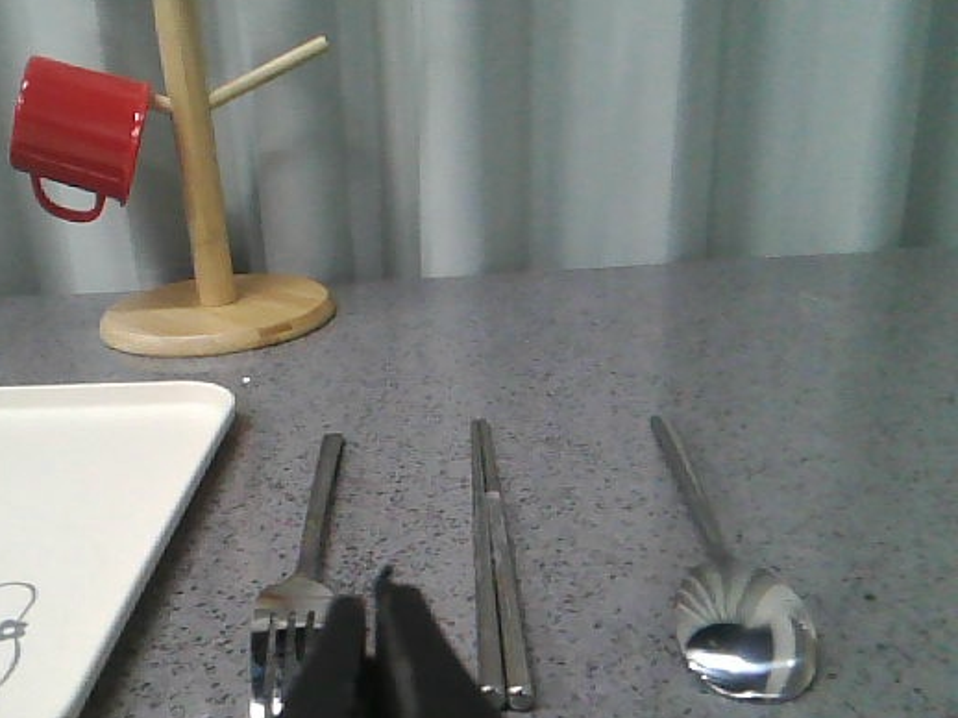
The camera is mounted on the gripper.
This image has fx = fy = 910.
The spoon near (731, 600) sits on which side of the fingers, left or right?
Right, as far as I can tell.
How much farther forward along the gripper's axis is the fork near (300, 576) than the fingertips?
About 6.5 inches.
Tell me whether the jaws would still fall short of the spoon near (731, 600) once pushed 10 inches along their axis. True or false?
False
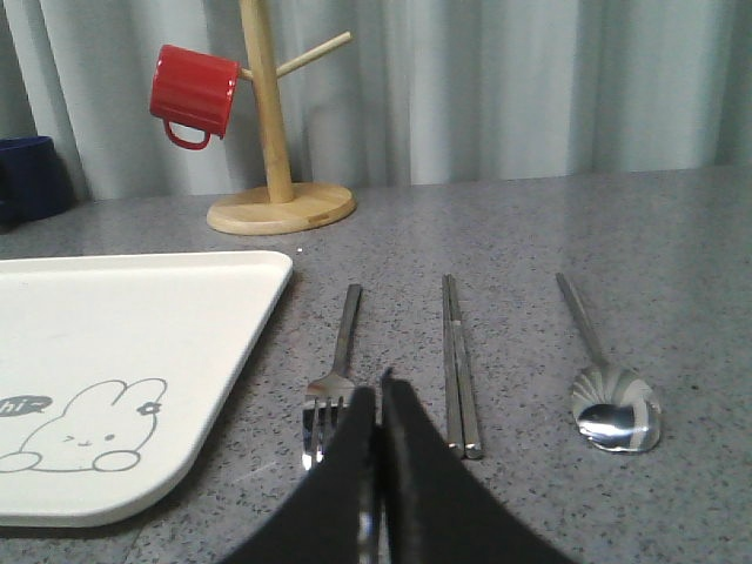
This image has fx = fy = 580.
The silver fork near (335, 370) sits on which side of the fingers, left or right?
Left, as far as I can tell.
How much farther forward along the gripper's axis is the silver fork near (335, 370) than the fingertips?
About 6.8 inches.
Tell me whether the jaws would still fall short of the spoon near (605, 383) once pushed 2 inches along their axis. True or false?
True
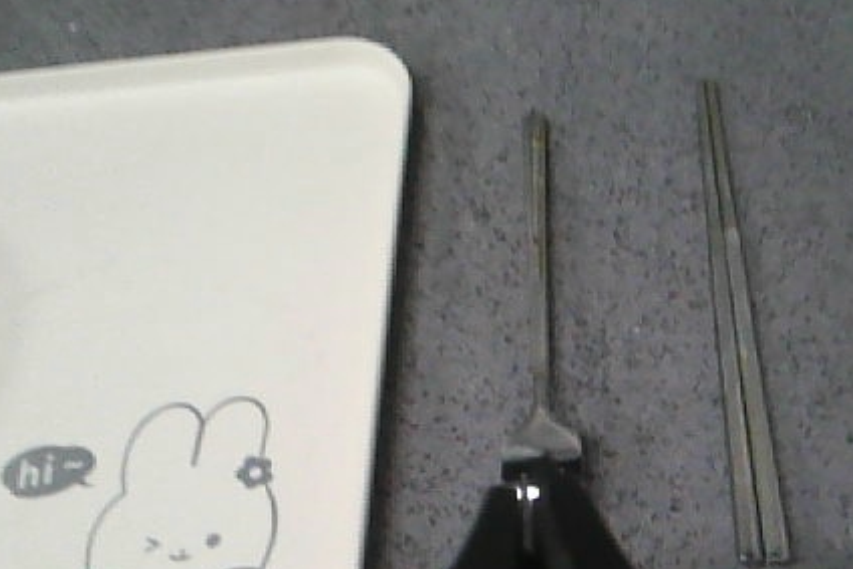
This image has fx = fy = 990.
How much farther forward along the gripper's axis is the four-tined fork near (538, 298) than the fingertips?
About 8.4 inches.
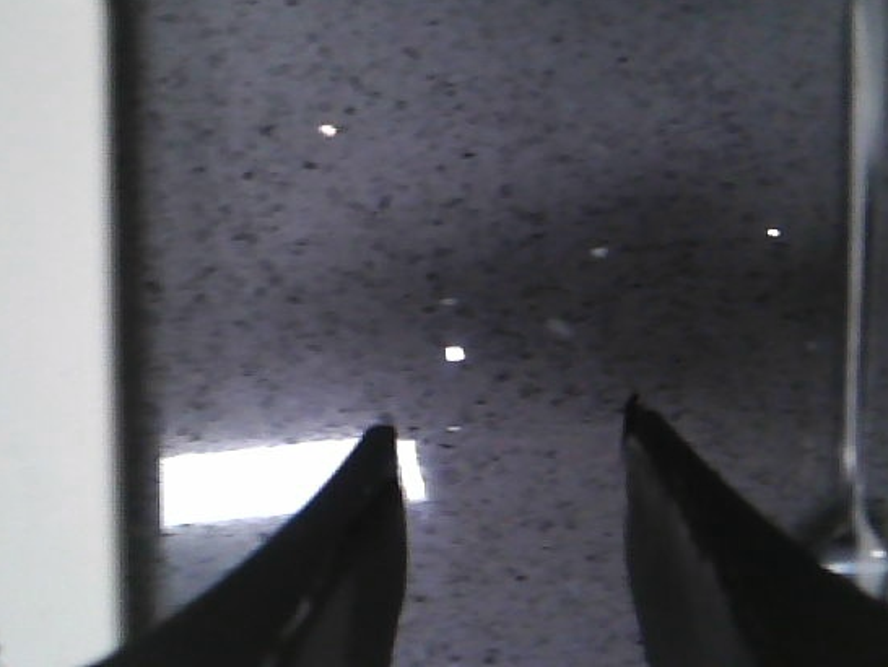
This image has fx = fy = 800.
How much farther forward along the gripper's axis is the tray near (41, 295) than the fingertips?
About 3.5 inches.
